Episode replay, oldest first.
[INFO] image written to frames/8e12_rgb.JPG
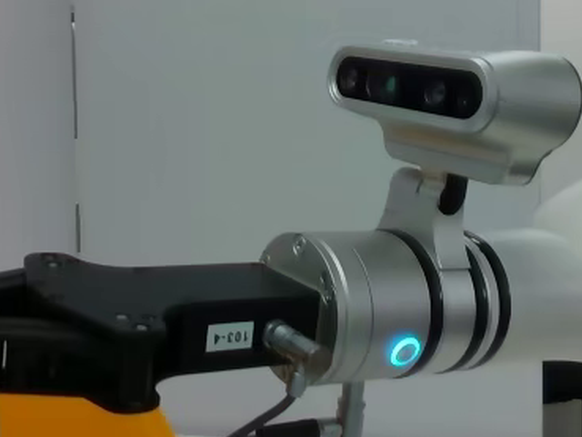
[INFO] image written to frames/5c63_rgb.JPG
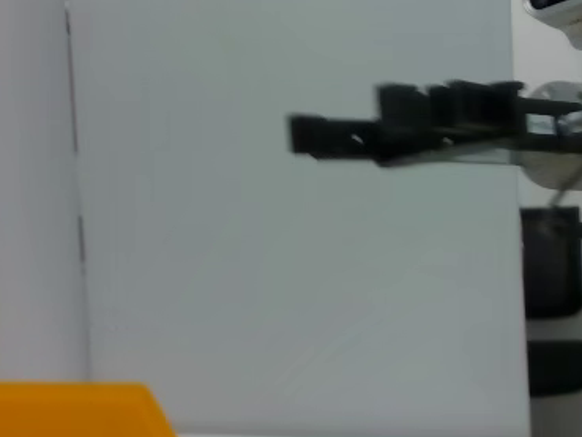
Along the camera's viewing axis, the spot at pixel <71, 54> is thirty-five inches out.
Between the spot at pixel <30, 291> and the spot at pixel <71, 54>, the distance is nine inches.
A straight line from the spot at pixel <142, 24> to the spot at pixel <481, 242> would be fourteen inches long.
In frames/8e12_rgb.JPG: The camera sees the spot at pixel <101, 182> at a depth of thirty-four inches.
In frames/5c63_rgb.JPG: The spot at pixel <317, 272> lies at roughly thirty-four inches from the camera.
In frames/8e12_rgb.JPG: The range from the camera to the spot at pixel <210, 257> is thirty-three inches.
